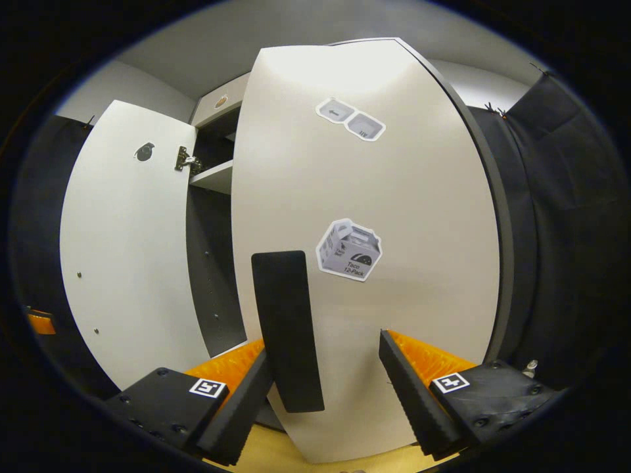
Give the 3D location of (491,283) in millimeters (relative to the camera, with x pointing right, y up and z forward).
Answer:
(177, -53, 152)

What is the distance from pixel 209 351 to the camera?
1.136ft

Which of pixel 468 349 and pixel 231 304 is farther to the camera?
pixel 231 304

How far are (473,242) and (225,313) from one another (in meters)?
0.493

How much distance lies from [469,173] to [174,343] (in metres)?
0.531

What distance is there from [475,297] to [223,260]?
1.592ft

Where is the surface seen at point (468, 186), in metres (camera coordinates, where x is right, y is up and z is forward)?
(0.154, 0.060, 0.166)

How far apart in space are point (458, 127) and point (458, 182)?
88mm

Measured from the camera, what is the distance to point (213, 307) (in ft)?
1.308

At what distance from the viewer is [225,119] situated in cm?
38.7

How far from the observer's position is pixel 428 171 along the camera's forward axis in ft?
0.576

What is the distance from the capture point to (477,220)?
162mm

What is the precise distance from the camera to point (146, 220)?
0.927ft

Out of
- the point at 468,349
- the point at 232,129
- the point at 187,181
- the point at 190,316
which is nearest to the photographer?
the point at 468,349

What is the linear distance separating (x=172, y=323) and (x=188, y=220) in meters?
0.236

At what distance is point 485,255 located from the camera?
0.157 meters

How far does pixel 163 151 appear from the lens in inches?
12.20

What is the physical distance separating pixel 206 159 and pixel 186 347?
0.471 m

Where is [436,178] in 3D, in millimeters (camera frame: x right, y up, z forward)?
(116, 65, 173)

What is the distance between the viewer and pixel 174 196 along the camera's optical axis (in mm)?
344

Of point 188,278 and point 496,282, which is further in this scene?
point 188,278

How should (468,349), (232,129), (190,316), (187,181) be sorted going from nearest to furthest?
(468,349)
(190,316)
(187,181)
(232,129)

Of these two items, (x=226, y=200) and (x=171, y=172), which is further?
(x=226, y=200)
